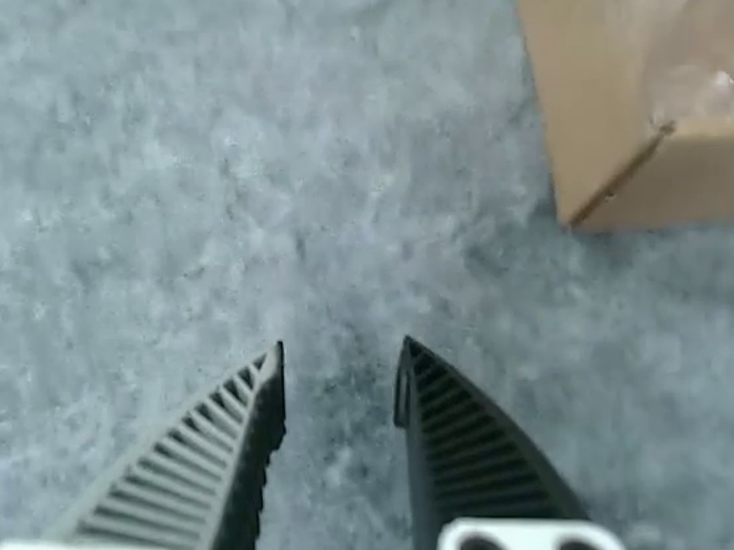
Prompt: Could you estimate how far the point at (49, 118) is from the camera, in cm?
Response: About 19.7 cm.

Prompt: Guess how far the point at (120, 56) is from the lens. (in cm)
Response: About 20.4 cm.

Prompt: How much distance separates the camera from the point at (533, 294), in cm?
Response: About 17.8 cm.

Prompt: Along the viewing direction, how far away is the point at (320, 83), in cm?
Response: About 20.0 cm.

